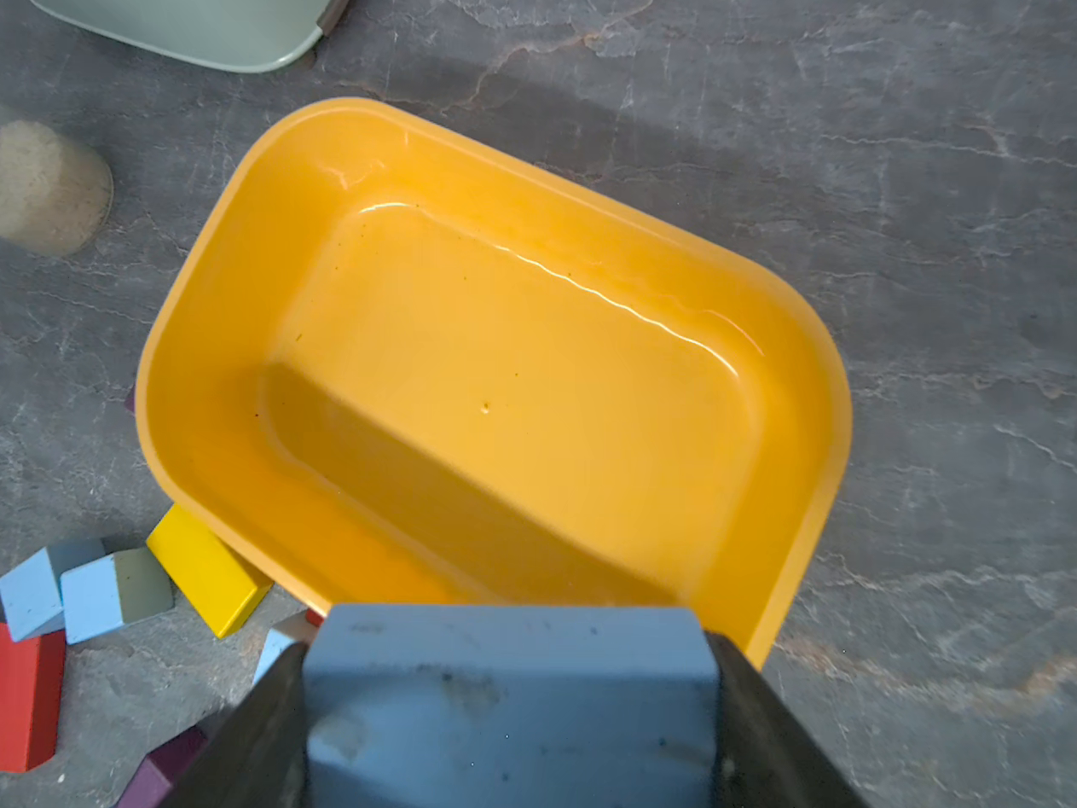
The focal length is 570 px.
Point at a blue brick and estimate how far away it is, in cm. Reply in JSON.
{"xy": [496, 721], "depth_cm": 8.0}
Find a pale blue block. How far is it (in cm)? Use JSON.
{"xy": [115, 590], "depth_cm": 25.6}
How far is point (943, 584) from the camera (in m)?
0.216
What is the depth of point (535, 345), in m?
0.258
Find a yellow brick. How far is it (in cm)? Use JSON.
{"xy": [223, 586], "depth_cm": 26.2}
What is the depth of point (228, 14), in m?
0.269
